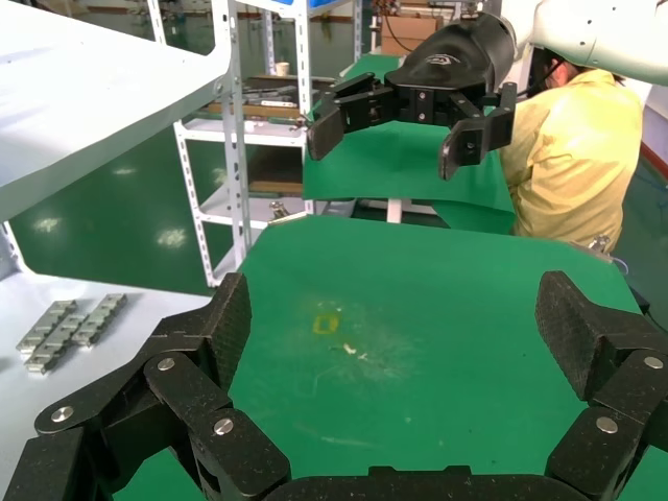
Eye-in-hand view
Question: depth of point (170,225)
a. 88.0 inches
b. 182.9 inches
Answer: a

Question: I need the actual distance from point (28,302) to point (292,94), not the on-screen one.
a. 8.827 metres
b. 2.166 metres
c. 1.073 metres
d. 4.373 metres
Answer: c

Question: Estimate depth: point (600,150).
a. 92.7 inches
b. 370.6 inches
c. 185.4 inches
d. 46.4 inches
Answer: d

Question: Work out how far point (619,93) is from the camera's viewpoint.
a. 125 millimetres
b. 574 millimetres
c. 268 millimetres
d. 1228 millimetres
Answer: d

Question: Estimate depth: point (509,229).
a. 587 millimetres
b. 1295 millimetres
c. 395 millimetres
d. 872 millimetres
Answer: b

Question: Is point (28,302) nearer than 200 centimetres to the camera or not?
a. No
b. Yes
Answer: b

